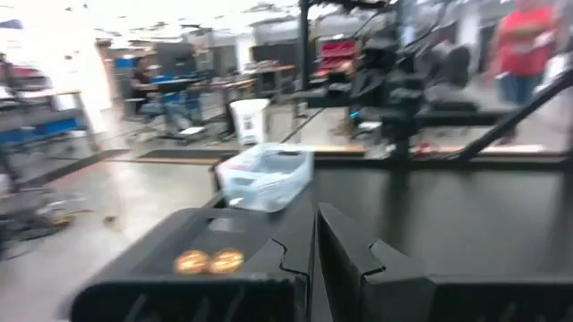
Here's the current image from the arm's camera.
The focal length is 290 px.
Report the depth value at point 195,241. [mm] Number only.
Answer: 405
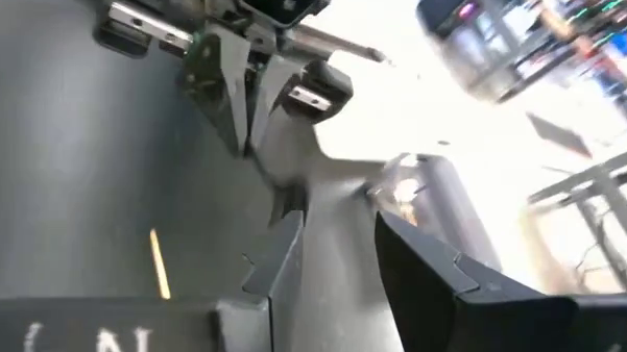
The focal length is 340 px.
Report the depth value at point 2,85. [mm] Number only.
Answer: 322
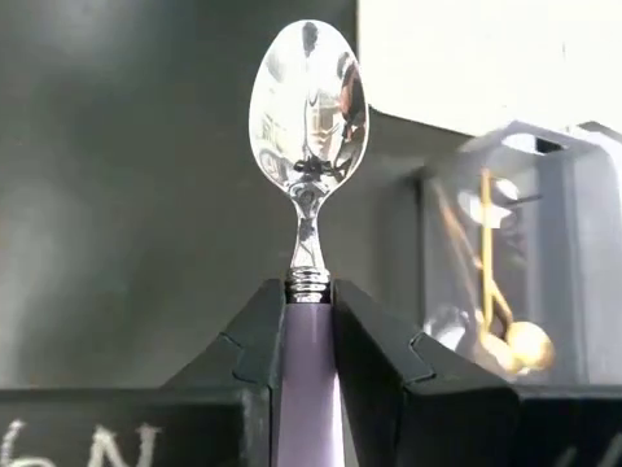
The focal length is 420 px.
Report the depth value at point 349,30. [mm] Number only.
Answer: 352
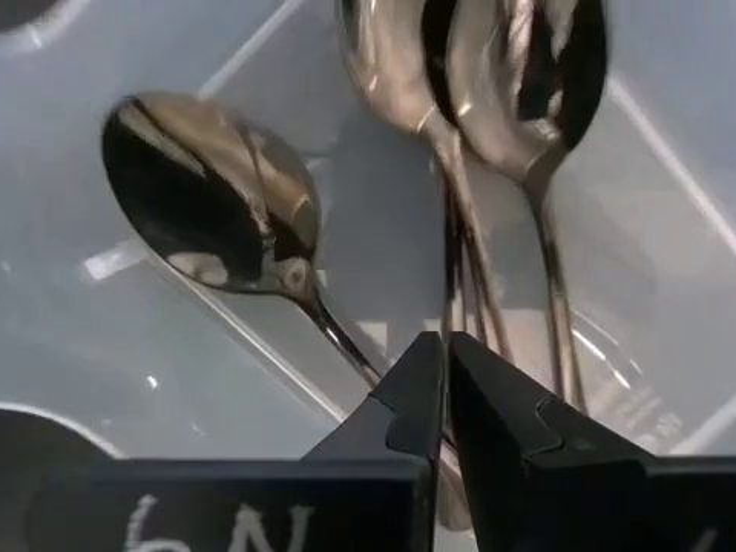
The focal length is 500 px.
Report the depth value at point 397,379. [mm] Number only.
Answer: 80
